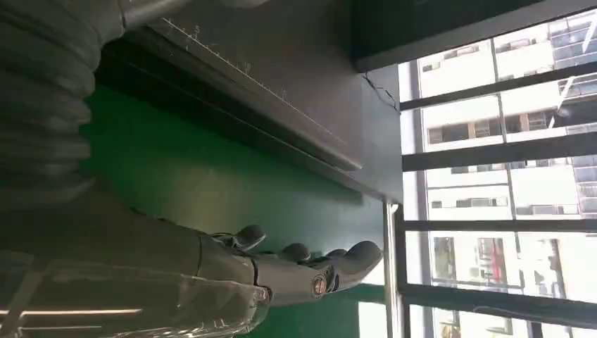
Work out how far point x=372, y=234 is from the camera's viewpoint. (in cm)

67.0 cm.

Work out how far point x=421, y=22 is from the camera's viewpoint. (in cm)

36.0 cm.

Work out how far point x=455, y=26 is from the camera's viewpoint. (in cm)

33.7 cm.

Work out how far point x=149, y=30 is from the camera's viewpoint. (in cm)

17.4 cm.

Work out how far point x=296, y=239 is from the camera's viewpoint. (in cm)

41.2 cm.

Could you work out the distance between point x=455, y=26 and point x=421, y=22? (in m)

0.041 m.

